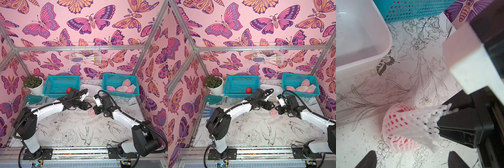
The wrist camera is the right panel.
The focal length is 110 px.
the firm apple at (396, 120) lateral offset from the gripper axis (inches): left: 1
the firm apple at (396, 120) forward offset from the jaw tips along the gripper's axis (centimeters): 6
